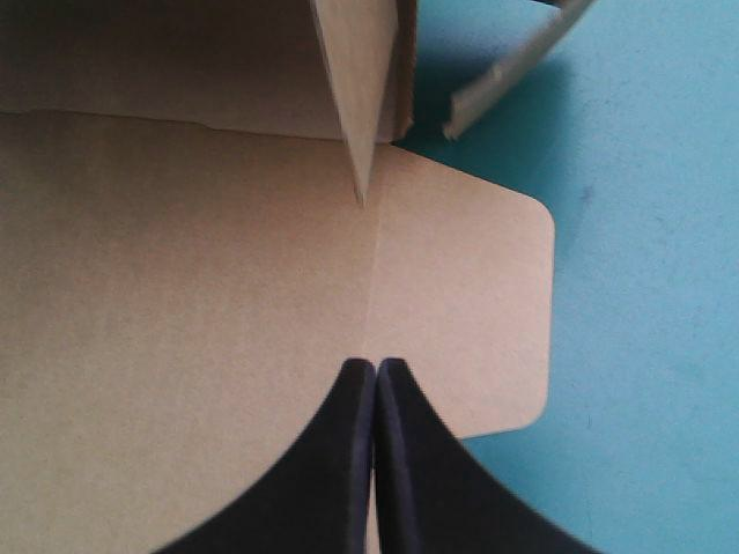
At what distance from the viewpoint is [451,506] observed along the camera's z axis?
7.0cm

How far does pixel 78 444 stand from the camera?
32.2 centimetres

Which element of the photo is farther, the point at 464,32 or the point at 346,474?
the point at 464,32

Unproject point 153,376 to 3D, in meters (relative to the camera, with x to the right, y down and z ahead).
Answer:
(-0.121, 0.055, 0.324)

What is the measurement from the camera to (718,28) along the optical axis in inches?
12.76

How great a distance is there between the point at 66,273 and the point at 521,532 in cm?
34.3

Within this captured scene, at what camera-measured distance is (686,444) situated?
0.279 metres

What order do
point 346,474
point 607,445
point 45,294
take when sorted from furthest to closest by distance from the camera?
point 45,294
point 607,445
point 346,474

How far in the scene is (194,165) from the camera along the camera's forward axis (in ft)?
1.135

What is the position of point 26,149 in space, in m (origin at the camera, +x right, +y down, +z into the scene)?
(-0.217, -0.081, 0.361)

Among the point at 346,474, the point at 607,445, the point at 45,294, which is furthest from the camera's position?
the point at 45,294

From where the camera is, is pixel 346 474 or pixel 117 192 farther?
pixel 117 192

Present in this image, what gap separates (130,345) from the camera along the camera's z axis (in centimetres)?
33.0

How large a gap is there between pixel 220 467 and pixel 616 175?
26.7 centimetres

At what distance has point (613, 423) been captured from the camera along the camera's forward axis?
28.7 centimetres

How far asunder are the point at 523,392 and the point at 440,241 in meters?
0.091

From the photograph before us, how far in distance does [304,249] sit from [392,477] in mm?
253

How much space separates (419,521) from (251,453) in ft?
0.851

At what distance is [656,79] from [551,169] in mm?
80

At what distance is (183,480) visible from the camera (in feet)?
1.018

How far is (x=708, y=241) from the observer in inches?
11.75

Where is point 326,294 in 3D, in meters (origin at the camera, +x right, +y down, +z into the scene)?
(-0.024, 0.010, 0.321)
